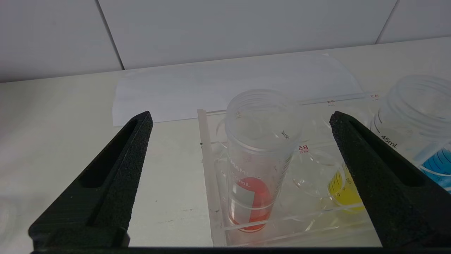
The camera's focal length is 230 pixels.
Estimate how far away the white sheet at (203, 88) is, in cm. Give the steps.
Actual size: about 31.4 cm
Edge pixels: (114, 99), (348, 72)
Size in pixels = sqrt((348 - 114)^2 + (99 - 72)^2) = 236 px
Depth = focal length * actual size / size in pixels = 230 * 31.4 / 236 = 30.6 cm
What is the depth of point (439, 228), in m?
0.060
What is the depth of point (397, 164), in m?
0.082
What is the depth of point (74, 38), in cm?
29.0
